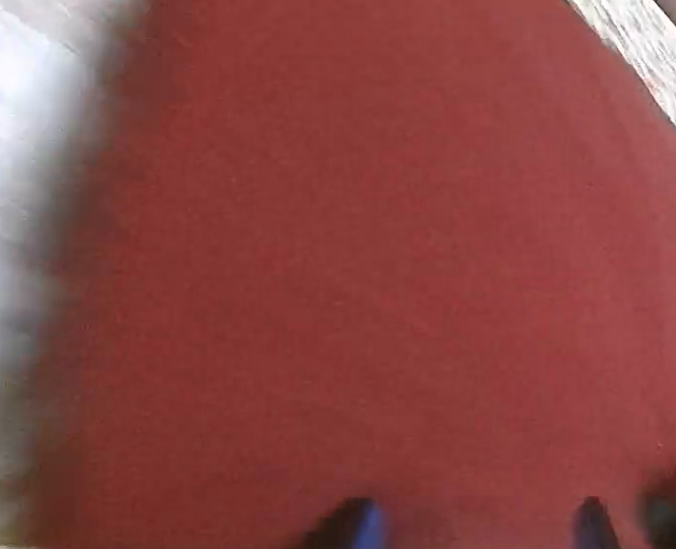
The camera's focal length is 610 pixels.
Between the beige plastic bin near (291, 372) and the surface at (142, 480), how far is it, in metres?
Beige plastic bin not found
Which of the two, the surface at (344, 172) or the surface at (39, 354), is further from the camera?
The surface at (344, 172)
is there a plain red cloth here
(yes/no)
Yes
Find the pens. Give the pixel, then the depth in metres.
Not visible
